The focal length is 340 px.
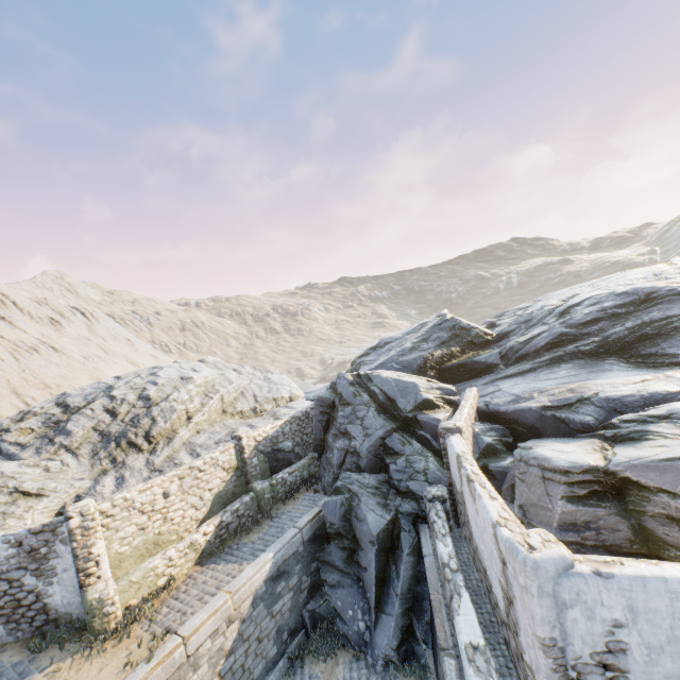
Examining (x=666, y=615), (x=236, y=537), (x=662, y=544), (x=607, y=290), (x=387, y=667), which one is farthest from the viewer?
(x=607, y=290)

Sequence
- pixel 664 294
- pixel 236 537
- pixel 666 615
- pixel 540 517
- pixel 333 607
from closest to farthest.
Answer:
pixel 666 615 → pixel 540 517 → pixel 333 607 → pixel 236 537 → pixel 664 294

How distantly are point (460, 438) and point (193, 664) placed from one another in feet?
29.6

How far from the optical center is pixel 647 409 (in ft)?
34.2

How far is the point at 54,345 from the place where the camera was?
162 feet

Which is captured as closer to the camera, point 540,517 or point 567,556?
point 567,556

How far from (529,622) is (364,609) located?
814cm

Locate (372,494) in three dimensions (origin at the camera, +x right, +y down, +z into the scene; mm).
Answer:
(1178, 5620, 12359)

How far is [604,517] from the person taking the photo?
8.27 metres

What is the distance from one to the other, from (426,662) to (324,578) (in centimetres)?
393

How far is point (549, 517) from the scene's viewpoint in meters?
9.03

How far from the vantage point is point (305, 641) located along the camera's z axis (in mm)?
11500

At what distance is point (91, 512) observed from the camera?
31.8ft

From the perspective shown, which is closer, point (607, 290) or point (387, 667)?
point (387, 667)

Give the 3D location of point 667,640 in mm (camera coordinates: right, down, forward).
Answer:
(4161, 3811, 4316)

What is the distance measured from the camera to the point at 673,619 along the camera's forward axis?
4.29 meters

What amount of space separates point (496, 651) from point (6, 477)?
17741 millimetres

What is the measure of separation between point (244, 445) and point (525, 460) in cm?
1058

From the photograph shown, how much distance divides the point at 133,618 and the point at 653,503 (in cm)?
1335

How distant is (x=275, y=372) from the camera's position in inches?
1069

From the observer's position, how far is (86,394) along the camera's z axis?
2097 cm

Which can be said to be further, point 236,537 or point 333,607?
point 236,537

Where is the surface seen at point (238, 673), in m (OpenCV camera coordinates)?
(-2.81, 9.22, 9.41)
